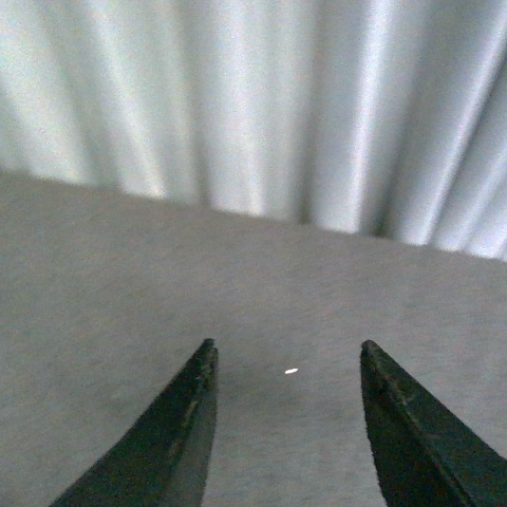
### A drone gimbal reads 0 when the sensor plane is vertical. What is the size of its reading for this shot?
38°.

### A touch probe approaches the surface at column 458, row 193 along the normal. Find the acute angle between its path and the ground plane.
5°.

